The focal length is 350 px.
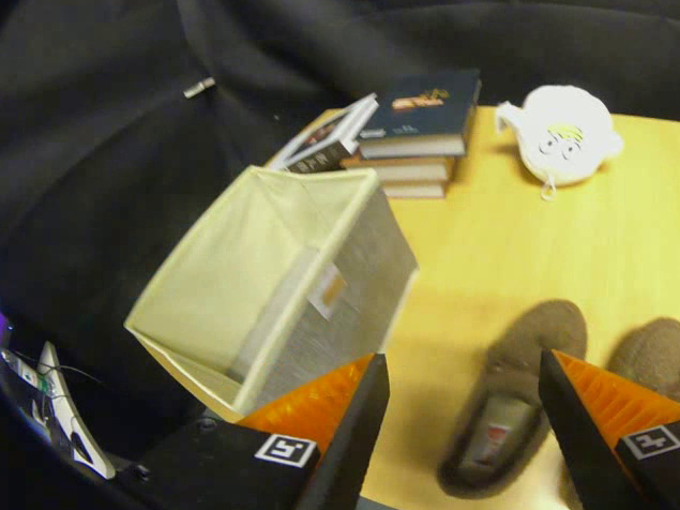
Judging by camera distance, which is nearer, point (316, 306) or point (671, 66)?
point (316, 306)

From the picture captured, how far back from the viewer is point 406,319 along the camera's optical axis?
403 millimetres

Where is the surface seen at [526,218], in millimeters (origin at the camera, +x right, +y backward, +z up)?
(251, -427, 56)

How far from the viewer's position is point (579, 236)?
0.370 metres

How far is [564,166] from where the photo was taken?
392 mm

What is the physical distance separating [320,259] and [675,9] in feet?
2.759

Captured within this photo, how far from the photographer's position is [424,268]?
442mm

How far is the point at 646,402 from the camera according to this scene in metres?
0.069

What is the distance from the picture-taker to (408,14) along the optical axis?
609 mm

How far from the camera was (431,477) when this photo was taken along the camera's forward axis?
0.270 metres

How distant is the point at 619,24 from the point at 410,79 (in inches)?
18.77

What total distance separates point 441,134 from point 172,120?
0.878m

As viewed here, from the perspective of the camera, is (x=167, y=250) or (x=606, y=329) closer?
(x=606, y=329)

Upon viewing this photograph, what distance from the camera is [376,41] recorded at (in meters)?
0.700

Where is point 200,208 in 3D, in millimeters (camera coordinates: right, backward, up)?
(-461, -1072, 151)

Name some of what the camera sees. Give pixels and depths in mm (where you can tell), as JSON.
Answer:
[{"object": "storage box", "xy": [284, 279], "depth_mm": 509}, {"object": "brown slipper-style shoe", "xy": [509, 401]}, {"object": "white plush toy", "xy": [563, 136], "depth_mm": 379}]

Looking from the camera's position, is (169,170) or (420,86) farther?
(169,170)

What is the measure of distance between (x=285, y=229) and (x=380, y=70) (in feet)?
1.866
